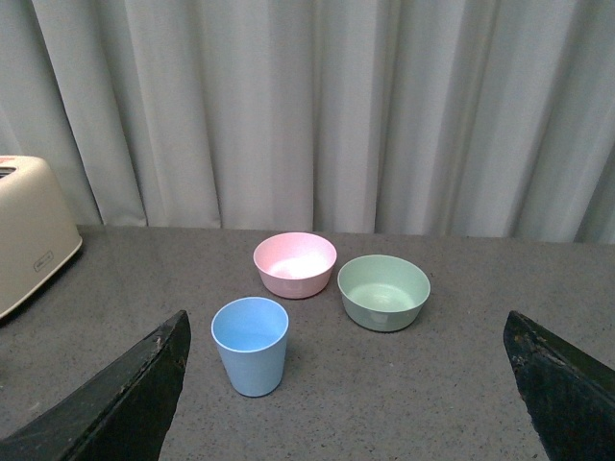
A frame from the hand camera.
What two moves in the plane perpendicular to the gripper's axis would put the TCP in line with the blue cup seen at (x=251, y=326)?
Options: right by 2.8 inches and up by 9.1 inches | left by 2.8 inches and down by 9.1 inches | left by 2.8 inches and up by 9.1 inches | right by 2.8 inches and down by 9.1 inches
left by 2.8 inches and down by 9.1 inches
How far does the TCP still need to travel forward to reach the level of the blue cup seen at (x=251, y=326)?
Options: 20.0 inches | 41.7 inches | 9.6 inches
9.6 inches
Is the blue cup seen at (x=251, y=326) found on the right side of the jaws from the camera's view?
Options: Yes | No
No
